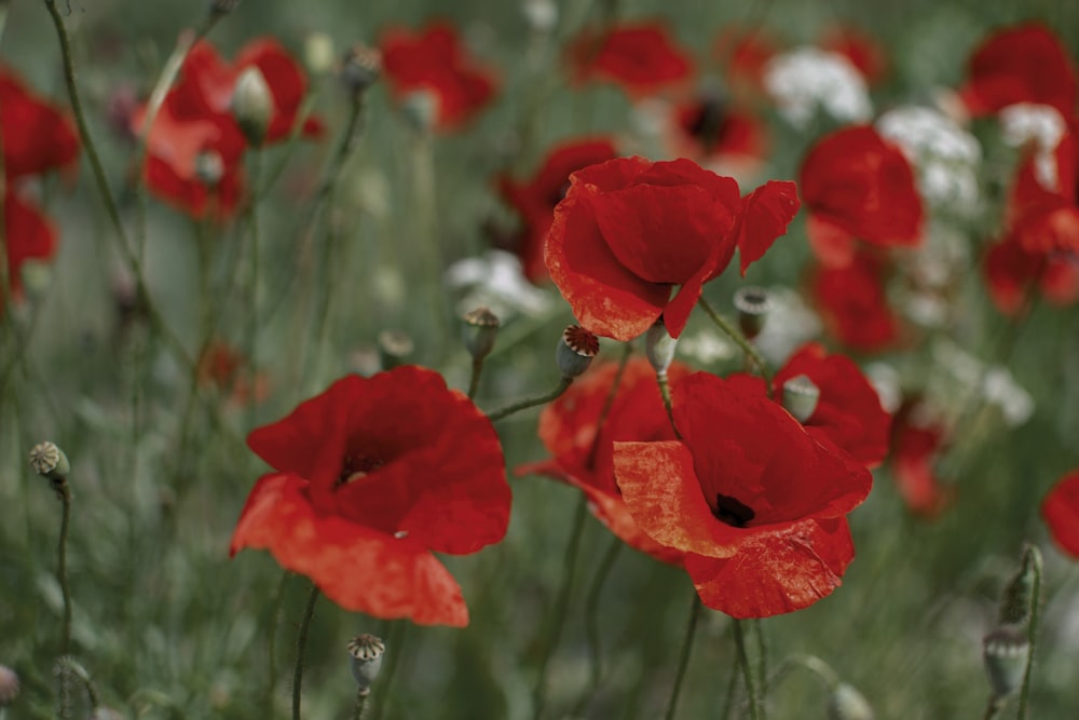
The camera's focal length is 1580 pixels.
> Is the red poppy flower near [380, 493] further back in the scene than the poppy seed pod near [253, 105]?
No.
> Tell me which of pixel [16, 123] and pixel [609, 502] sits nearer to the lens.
Pixel [609, 502].
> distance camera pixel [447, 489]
14.7 inches.
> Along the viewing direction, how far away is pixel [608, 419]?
16.5 inches.
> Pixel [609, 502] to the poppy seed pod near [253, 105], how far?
6.2 inches.
